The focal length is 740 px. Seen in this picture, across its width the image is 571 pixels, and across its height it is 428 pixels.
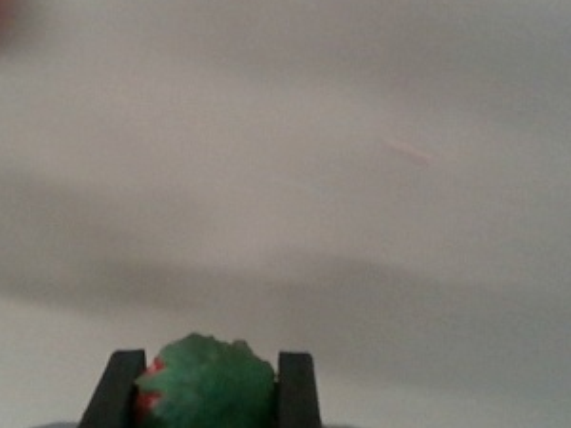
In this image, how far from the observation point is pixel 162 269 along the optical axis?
0.208 m

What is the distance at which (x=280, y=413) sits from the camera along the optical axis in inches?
5.44

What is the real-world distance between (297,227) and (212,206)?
0.078 ft

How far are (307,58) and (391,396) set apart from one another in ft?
0.356

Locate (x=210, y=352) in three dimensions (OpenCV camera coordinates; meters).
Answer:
(-0.014, 0.026, 0.143)

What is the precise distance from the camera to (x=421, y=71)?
0.594 ft

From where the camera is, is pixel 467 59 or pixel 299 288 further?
pixel 299 288

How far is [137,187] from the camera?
196mm

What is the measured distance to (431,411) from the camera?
0.232m

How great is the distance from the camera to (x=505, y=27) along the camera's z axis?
17.6 cm

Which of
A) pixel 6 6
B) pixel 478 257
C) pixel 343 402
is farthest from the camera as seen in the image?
pixel 343 402

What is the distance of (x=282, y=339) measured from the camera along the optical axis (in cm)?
21.9

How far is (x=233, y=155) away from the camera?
0.628ft

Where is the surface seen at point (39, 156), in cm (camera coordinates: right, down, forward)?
(-6.5, -1.5, 19.2)

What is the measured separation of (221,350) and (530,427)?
0.132 meters

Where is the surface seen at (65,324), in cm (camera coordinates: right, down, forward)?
(-6.4, 3.2, 21.7)

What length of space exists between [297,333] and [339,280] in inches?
0.84

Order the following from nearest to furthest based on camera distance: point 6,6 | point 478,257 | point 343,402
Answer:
point 6,6, point 478,257, point 343,402

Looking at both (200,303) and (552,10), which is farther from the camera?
(200,303)

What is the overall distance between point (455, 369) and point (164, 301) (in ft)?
0.288

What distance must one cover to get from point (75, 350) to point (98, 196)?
5.2 cm

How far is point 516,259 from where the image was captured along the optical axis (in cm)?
20.7

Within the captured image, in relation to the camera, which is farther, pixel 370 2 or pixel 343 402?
pixel 343 402
